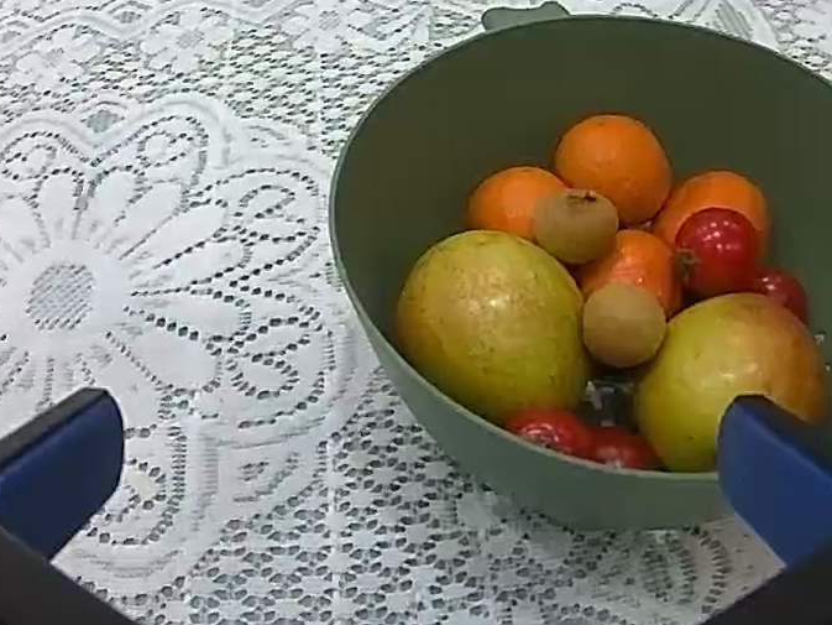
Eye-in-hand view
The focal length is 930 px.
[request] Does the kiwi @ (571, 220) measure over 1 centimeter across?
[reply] yes
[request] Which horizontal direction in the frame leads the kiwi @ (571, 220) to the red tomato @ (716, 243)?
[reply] right
